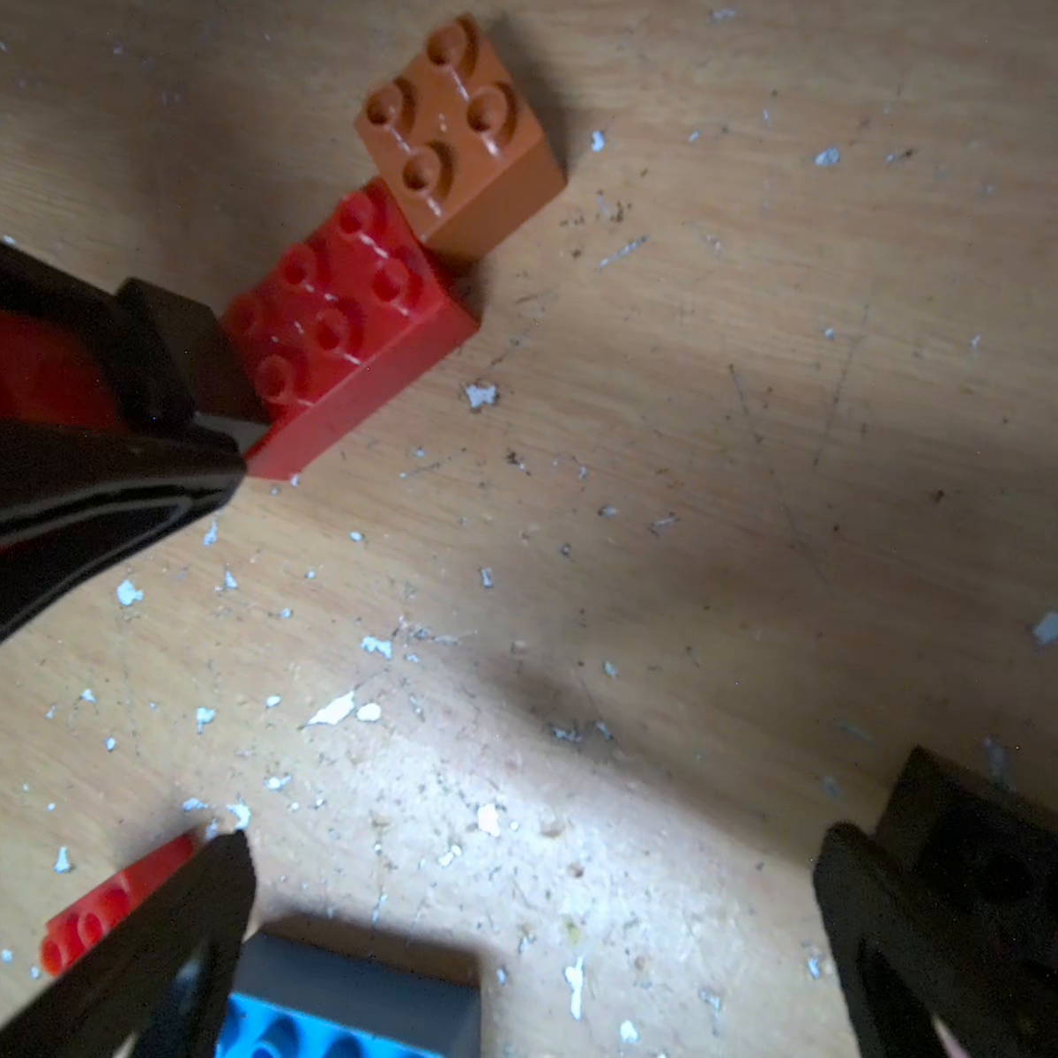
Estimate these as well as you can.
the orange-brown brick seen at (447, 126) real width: 0.031m
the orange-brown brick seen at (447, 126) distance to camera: 0.120m
